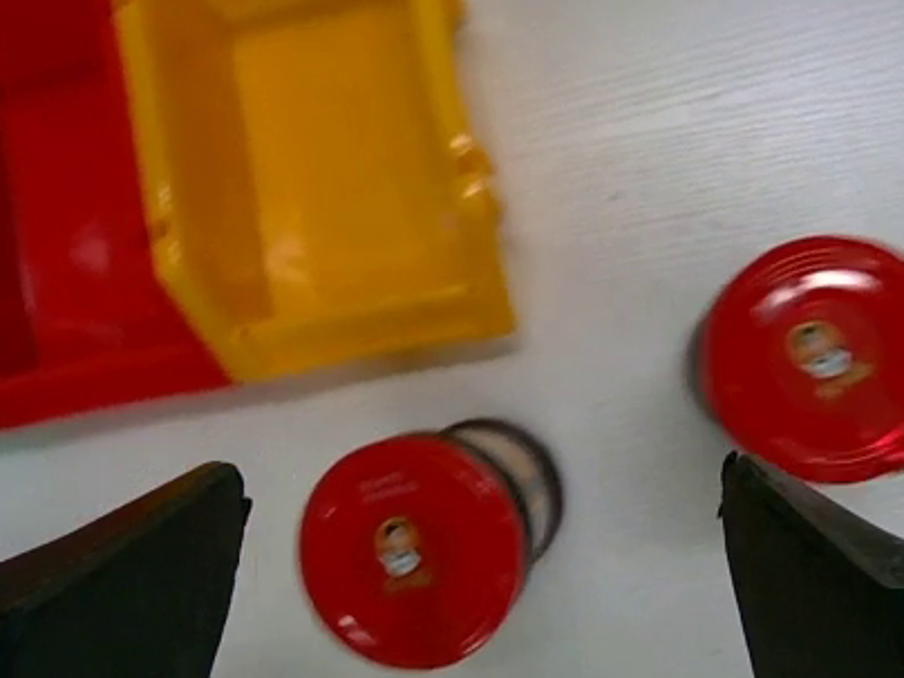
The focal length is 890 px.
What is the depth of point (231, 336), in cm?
34.3
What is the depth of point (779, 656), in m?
0.119
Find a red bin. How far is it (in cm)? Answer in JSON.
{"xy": [19, 294], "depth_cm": 40.2}
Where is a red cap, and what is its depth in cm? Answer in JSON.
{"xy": [410, 529], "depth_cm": 24.6}
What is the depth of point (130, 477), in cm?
40.5
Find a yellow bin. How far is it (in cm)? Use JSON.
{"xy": [321, 211], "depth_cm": 38.8}
